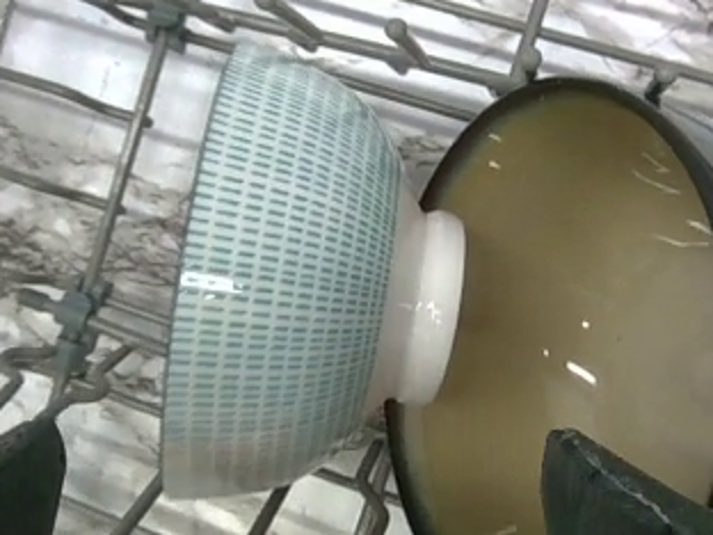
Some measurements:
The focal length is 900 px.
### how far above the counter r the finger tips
around 16.2 cm

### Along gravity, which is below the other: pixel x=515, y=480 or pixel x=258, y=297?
pixel x=515, y=480

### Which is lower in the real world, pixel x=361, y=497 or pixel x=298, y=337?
pixel x=361, y=497

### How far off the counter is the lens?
around 30.7 cm

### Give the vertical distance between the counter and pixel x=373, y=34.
around 0.0 cm

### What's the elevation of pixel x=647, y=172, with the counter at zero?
around 12.6 cm

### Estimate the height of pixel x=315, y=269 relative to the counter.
around 13.1 cm

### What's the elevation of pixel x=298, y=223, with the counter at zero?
around 13.3 cm

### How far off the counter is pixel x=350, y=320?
around 12.4 cm

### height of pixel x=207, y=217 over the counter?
around 14.3 cm

